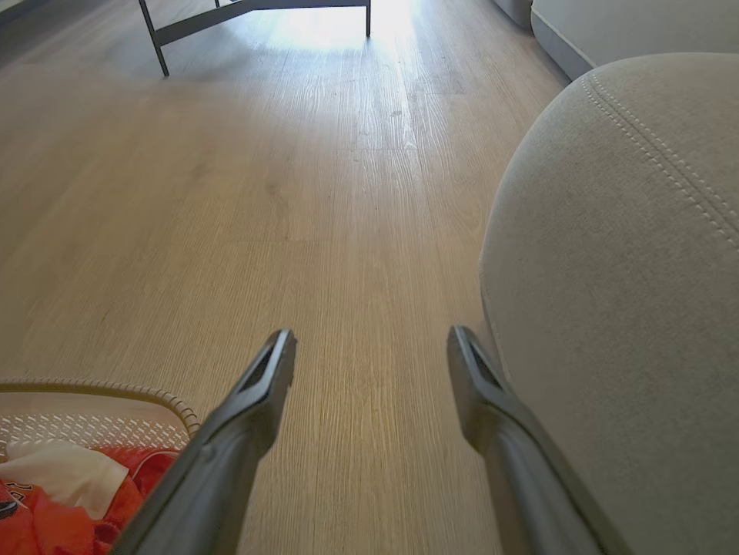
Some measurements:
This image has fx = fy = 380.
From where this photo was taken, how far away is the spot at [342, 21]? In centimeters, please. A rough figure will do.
Maybe 146 centimeters.
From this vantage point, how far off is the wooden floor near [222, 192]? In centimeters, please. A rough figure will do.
Around 75 centimeters.
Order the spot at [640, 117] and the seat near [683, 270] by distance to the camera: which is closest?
It's the seat near [683, 270].
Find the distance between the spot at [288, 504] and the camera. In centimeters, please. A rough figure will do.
Its depth is about 39 centimeters.
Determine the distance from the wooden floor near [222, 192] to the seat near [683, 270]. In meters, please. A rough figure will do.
Estimated: 0.74 meters.
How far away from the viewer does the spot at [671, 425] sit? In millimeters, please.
I'd estimate 169 millimeters.
